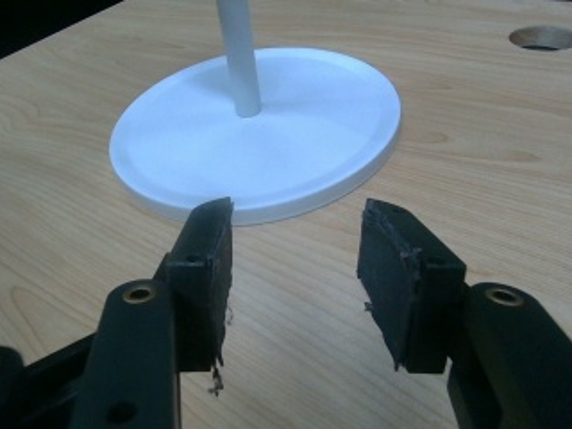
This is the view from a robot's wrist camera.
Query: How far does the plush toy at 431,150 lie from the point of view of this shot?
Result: not in the image
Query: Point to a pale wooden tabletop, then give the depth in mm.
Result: 15,161, 292 millimetres
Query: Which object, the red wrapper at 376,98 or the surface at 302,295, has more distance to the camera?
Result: can't see any red wrapper
